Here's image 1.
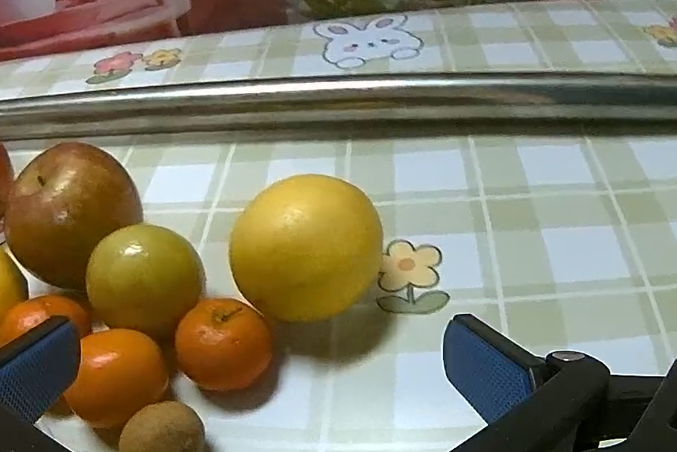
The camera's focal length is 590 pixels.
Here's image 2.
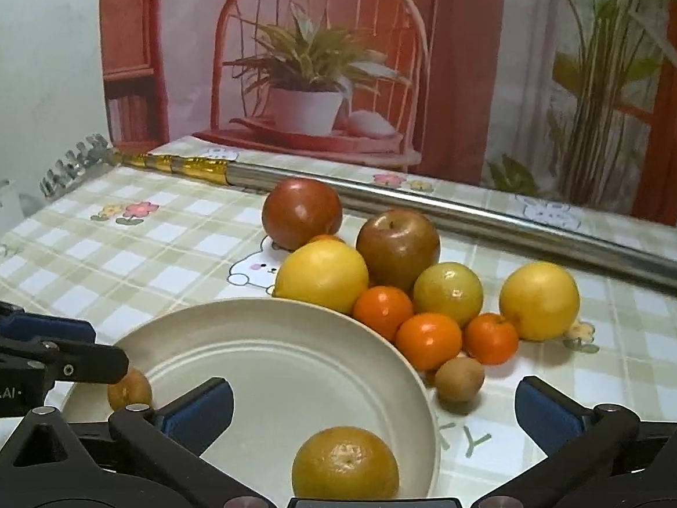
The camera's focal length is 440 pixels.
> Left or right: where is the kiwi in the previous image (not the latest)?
left
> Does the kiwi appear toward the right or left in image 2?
right
